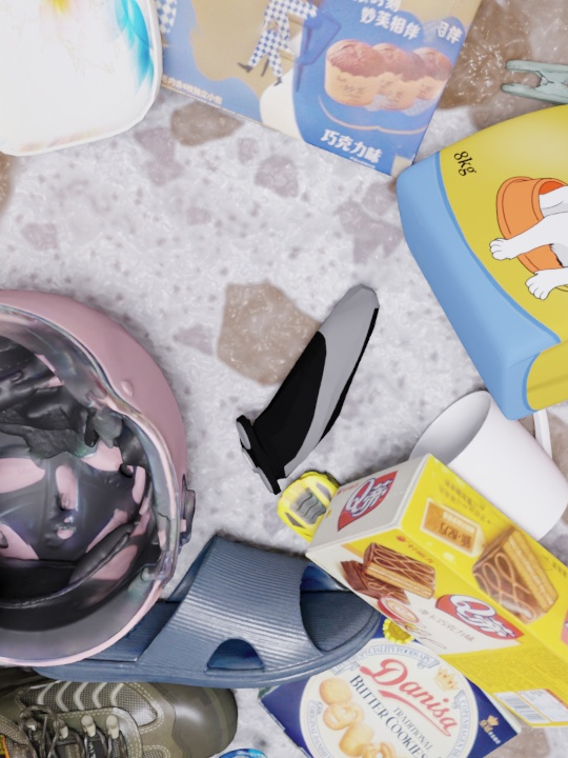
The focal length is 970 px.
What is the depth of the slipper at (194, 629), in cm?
68.9
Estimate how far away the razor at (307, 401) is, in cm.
67.8
